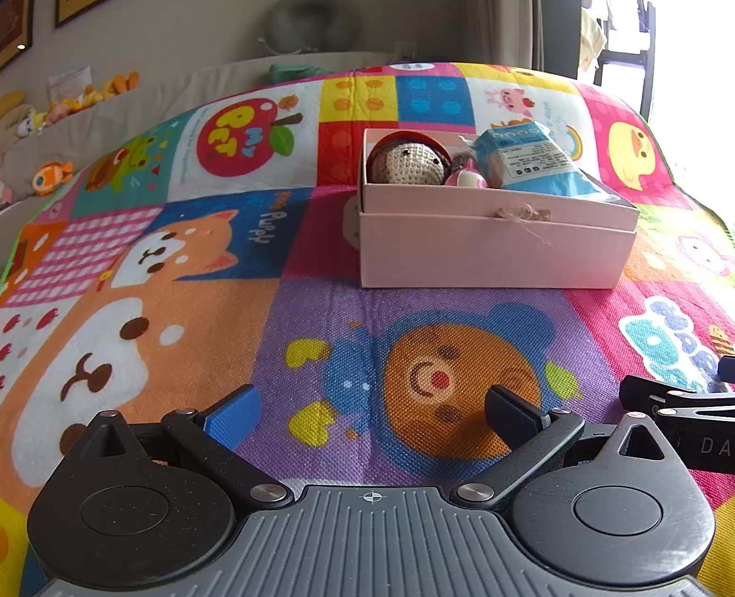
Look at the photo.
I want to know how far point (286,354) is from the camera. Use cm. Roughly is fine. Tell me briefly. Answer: Point (286,354) lies at roughly 18 cm from the camera.
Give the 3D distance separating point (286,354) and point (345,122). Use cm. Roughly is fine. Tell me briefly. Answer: The distance of point (286,354) from point (345,122) is about 34 cm.
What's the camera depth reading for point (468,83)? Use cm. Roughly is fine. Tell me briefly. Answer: Point (468,83) is at a depth of 42 cm.
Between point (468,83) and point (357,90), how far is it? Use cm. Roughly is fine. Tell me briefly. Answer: Between point (357,90) and point (468,83), the distance is 16 cm.
